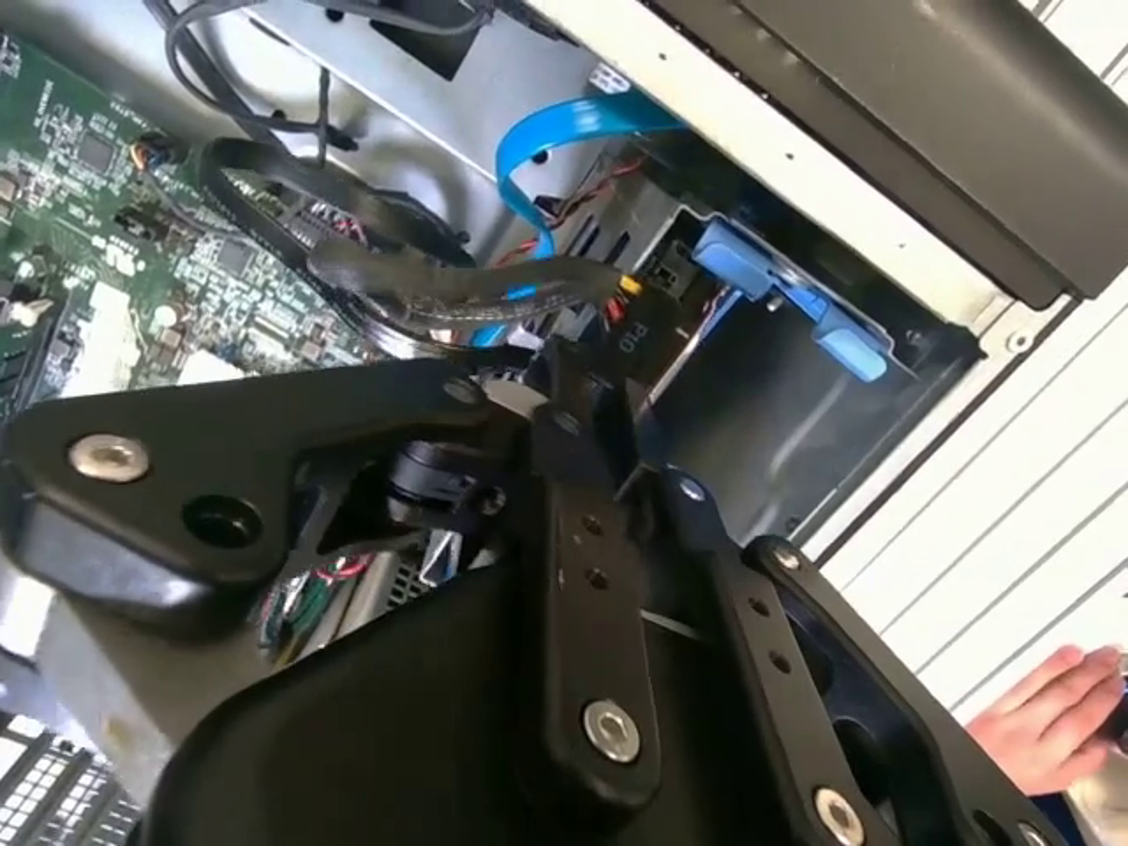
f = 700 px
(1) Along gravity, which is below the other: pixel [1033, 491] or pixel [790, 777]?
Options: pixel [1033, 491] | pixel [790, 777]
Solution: pixel [1033, 491]
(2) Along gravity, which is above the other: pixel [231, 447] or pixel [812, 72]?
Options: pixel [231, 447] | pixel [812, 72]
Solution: pixel [231, 447]
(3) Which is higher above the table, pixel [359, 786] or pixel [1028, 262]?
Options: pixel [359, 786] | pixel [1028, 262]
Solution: pixel [359, 786]
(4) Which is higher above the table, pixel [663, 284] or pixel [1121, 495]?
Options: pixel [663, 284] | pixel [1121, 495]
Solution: pixel [663, 284]
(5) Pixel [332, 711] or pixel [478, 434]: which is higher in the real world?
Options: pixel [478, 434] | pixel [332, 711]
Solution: pixel [332, 711]
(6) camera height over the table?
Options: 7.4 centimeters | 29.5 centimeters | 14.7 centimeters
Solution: 29.5 centimeters
